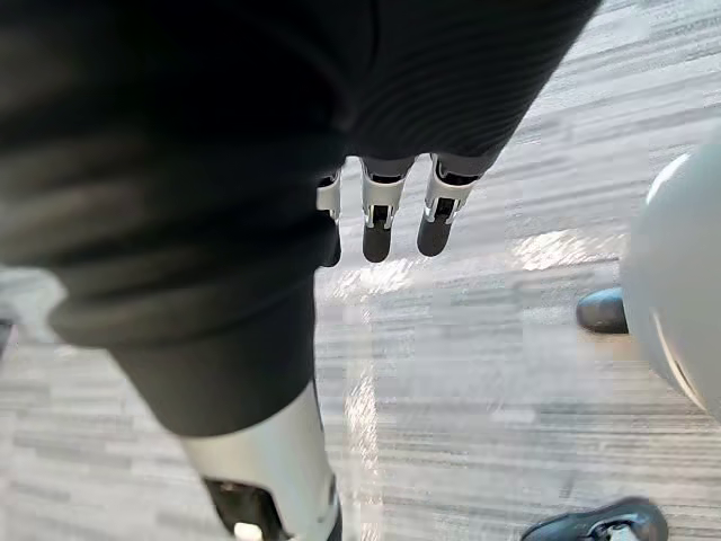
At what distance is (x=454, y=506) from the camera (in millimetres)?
509

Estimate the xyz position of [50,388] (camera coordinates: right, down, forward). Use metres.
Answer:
(-0.842, 0.290, 0.942)

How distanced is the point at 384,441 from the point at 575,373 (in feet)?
1.000

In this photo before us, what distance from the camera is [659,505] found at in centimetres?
41.7

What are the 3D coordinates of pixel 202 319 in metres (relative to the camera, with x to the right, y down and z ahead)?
(-0.023, 0.005, 0.051)

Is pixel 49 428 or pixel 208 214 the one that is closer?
pixel 208 214

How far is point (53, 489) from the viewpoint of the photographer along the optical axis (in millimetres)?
871

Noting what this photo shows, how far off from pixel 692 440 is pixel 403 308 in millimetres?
407

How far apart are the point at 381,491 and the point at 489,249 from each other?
0.432 m

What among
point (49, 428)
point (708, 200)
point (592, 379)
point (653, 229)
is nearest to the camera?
point (708, 200)

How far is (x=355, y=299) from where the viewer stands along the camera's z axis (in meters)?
0.625

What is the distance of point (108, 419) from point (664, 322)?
1.043m

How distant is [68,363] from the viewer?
926mm

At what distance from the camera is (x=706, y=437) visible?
16.17 inches

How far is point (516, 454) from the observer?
0.490 m

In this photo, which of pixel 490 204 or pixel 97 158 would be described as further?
pixel 490 204

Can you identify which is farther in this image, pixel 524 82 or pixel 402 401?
pixel 402 401

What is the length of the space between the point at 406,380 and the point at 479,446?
0.142 metres

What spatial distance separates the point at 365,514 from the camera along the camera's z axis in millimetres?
557

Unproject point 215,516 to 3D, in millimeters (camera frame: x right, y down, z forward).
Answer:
(-262, 448, 654)

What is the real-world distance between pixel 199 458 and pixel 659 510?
0.598 metres

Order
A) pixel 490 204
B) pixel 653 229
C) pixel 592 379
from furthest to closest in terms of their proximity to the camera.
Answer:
pixel 490 204, pixel 592 379, pixel 653 229

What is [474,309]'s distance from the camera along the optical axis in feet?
1.799
